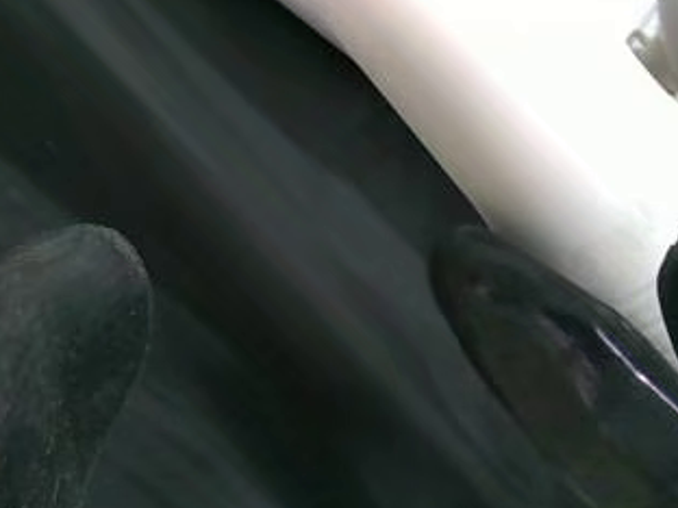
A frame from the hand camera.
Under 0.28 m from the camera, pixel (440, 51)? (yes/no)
yes
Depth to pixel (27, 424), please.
It's about 6.7 cm away.
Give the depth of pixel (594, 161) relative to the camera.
Roughly 13.1 cm.
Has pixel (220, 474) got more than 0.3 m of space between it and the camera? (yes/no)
no
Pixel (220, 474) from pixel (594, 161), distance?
About 11.4 cm.
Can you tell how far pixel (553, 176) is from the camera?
The depth is 13.2 cm.
